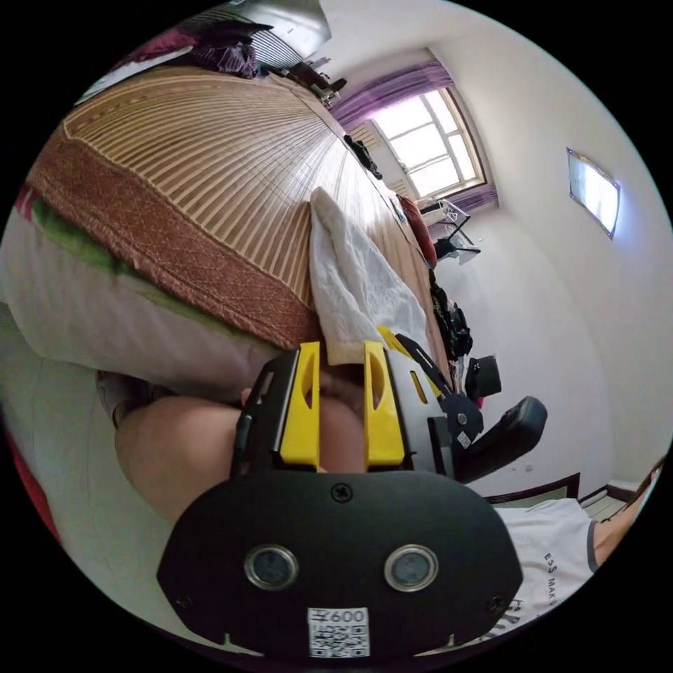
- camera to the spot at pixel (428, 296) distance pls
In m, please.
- Looks like 1.332 meters.
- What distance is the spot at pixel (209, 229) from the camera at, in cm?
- I'd say 16.3 centimeters.
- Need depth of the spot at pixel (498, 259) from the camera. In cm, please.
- About 378.0 centimeters.
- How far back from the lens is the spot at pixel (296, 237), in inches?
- I'd say 11.3 inches.
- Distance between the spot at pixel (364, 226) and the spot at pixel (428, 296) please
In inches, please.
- I'd say 35.2 inches.
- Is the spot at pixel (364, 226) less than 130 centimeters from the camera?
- Yes
